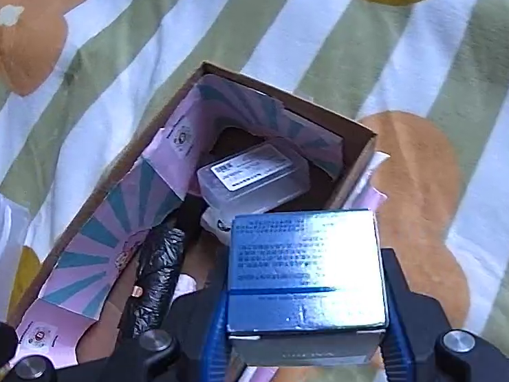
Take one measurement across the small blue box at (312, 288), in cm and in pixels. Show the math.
True size ≈ 3.6 cm
Edges: (228, 291), (385, 286)
Size in the image = sqrt((385 - 228)^2 + (291 - 286)^2) = 157 px
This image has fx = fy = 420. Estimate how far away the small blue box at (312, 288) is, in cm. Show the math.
Distance = focal length * true size / size in the image = 420 * 3.6 / 157 = 9.6 cm
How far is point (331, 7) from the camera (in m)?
0.469
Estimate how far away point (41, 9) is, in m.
0.491
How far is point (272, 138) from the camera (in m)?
0.405
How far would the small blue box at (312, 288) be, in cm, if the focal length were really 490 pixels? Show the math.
Distance = focal length * true size / size in the image = 490 * 3.6 / 157 = 11.2 cm
